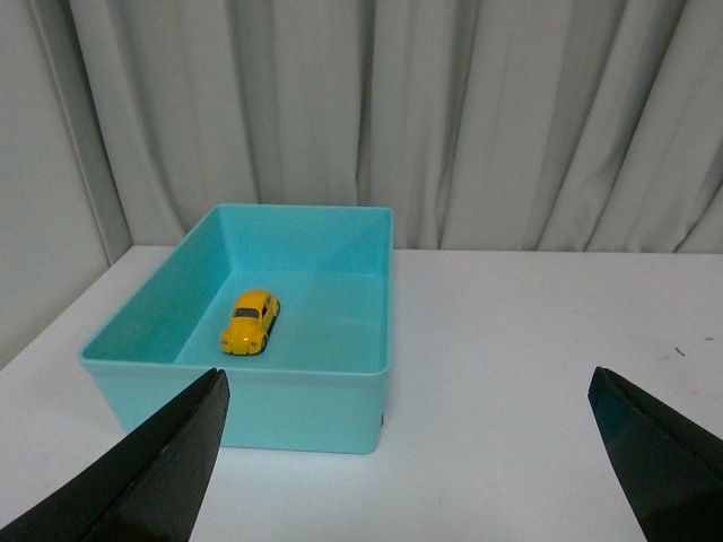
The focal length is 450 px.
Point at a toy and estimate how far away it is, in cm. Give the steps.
Location: (257, 307)
Opposite edges: (238, 354), (263, 290)
Size in pixels = √((263 - 238)² + (354 - 290)²) = 69 px
Real size ≈ 7.9 cm
Distance from the camera = focal length × real size / size in pixels = 450 × 7.9 / 69 = 51.5 cm
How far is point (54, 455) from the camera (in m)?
0.379
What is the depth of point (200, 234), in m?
0.542
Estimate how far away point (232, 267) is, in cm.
62.4
